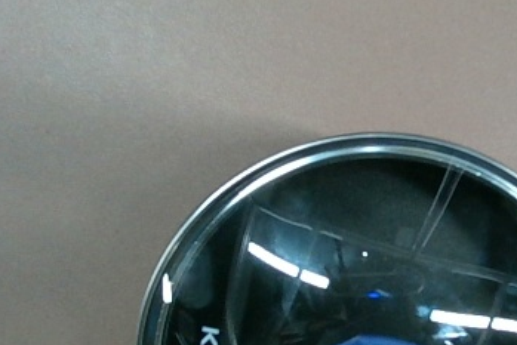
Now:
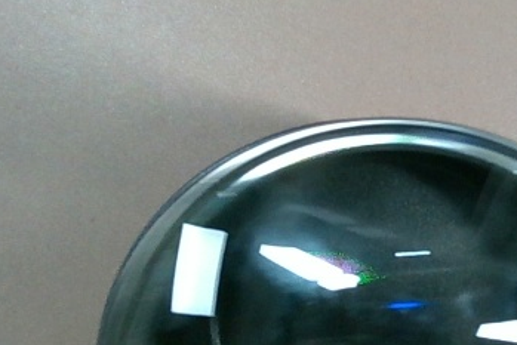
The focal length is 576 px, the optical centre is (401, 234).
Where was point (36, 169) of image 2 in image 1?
[65, 187]
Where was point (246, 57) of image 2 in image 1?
[252, 80]
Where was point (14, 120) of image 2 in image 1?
[44, 144]
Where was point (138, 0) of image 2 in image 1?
[153, 33]
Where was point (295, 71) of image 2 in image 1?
[296, 92]
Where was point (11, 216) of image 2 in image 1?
[43, 230]
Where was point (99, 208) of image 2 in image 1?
[123, 220]
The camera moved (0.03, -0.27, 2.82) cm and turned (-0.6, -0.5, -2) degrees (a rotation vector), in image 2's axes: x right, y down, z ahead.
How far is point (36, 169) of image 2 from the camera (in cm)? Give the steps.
Same point in image 1: (65, 187)
Lens distortion: small
Corrected for the turn = (65, 187) rotated by (0.6, 0.5, 2) degrees = (73, 170)
Parallax in x = 73 − 36 = 37 px
Pixels from centre = 73 − 401 = -328 px
Depth = (focal length × move right − pixels from centre × move ahead) ÷ parallax = (576 × 0.03 − (-328) × 2.82) ÷ 37 = (17.28 − (-924.96)) ÷ 37 = 942.24 ÷ 37 = 25.5 cm
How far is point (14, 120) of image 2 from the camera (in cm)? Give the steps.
Same point in image 1: (44, 144)
Lens distortion: too large to triangulate
Estimated depth ≈ 24.7 cm
